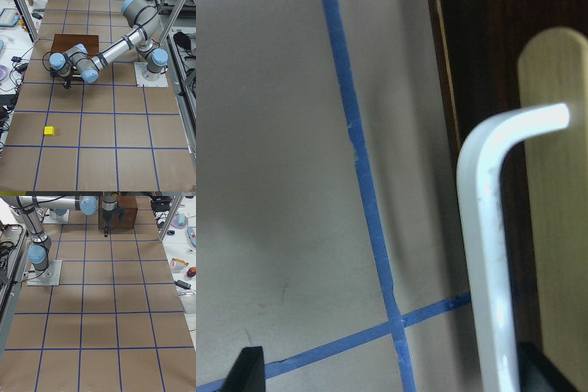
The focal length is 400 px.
Sideways, where's the metal handle at (489, 260) compared to the fingertips? (Unit: centimetres) Positive means left.
-3.8
Using the camera on my hand, how far up or down is the metal handle at (489, 260) from where I point? (Unit: centimetres) Count up as positive.
4.0
